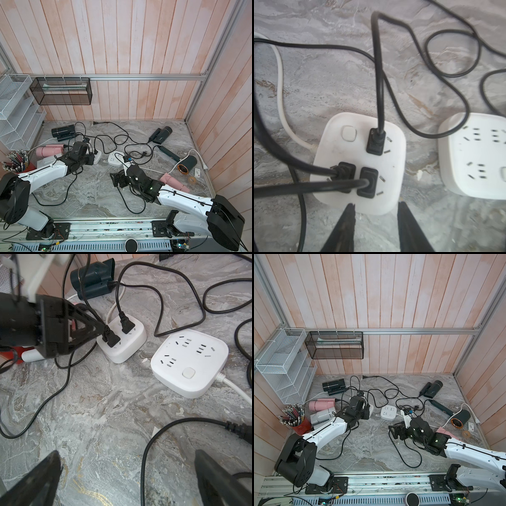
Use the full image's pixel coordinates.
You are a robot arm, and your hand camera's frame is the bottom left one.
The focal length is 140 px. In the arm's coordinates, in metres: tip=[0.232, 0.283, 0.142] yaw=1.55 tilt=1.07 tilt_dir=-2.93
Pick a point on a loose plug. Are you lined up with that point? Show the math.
Loose plug: at (251, 435)
Where the gripper would land if lowered straight down: (164, 466)
Error right in the image ≈ 0.106 m
Error up in the image ≈ 0.027 m
Image right, in the arm's axes = (cos(yaw), sin(yaw)) = (cos(1.55), sin(1.55)) = (0.021, 1.000)
Image up, in the arm's axes = (-sin(yaw), cos(yaw)) = (-1.000, 0.021)
Move = error right * image right + error up * image up = 0.106 * (0.021, 1.000) + 0.027 * (-1.000, 0.021) = (-0.025, 0.107) m
Target = tip + move = (0.232, 0.283) + (-0.025, 0.107) = (0.207, 0.390) m
Length of the move = sqrt((-0.025)^2 + 0.107^2) = 0.110 m
Lined up (within 0.02 m)? 0.110 >= 0.02, so no
